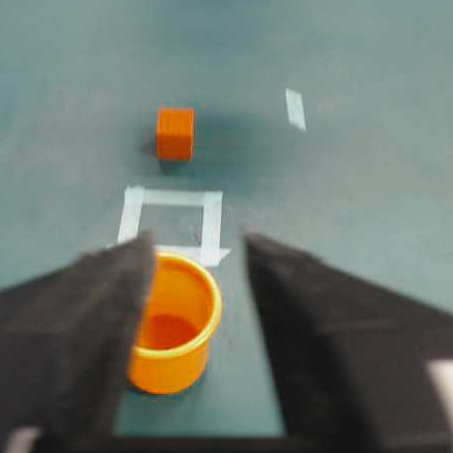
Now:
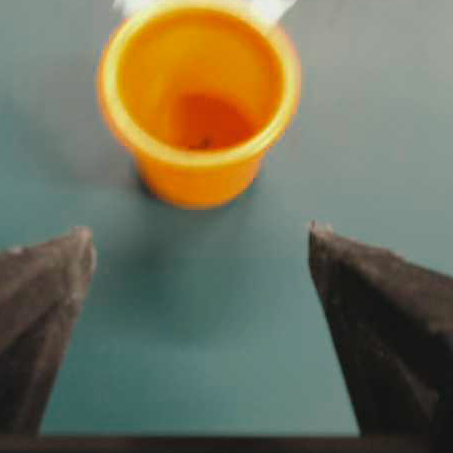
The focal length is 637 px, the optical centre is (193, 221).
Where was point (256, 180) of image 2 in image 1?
[203, 376]
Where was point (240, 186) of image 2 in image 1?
[192, 375]
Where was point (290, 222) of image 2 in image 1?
[228, 401]
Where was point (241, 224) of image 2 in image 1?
[194, 403]
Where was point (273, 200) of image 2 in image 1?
[216, 386]
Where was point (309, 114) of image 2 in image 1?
[240, 327]
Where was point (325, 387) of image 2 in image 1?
out of view
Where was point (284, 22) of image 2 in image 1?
[221, 267]
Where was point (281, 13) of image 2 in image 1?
[219, 261]
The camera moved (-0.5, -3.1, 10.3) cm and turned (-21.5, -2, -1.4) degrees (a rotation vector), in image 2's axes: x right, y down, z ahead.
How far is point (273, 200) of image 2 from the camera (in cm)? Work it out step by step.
In image 1: (216, 386)
Lens distortion: small
Without the rotation = (216, 386) rotated by (21.5, 2, 1.4) degrees = (237, 144)
Disparity in y = 144 - 200 = -56 px
Pixels from centre = 144 - 221 = -77 px
Depth = (focal length · move down - pixels from centre · move ahead) / disparity = (637 · (-3.1) - (-77) · 10.3) / (-56) = (-1974.7 - (-793.1)) / (-56) = -1181.6 / (-56) = 21.1 cm
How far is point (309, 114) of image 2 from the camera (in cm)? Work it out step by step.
In image 1: (240, 327)
Lens distortion: small
Without the rotation = (240, 327) rotated by (21.5, 2, 1.4) degrees = (264, 86)
Disparity in x = 264 - 309 = -45 px
Pixels from centre = 264 - 193 = 71 px
Depth = (focal length · move right - pixels from centre · move ahead) / disparity = (637 · (-0.5) - 71 · 10.3) / (-45) = (-318.5 - 731.3) / (-45) = -1049.8 / (-45) = 23.3 cm
